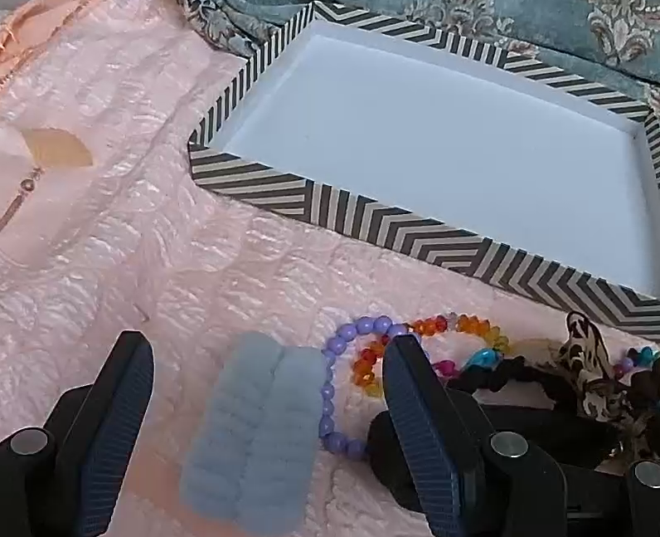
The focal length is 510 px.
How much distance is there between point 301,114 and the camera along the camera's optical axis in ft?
1.208

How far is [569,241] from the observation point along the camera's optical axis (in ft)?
1.044

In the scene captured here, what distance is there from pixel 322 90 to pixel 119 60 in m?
0.179

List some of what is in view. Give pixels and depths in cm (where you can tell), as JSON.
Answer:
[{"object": "purple bead bracelet", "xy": [332, 386]}, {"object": "light-blue fuzzy scrunchie", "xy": [251, 444], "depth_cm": 18.2}]

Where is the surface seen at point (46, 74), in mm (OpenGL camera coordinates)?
(-238, 163, -363)

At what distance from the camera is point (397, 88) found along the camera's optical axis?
399 mm

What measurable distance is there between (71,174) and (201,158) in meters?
0.103

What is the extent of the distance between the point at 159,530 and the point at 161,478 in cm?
2.4

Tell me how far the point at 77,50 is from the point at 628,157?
49.5cm

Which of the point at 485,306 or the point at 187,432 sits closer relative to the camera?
the point at 187,432

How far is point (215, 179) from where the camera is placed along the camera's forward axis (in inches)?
11.97

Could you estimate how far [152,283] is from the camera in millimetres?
254

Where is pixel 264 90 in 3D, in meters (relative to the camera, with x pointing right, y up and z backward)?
(-0.049, 0.136, -0.374)

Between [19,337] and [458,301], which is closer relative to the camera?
[19,337]

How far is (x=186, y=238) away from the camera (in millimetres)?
284

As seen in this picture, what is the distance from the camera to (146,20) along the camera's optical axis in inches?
17.19

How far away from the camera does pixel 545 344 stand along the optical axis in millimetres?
270

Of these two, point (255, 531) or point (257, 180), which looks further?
point (257, 180)
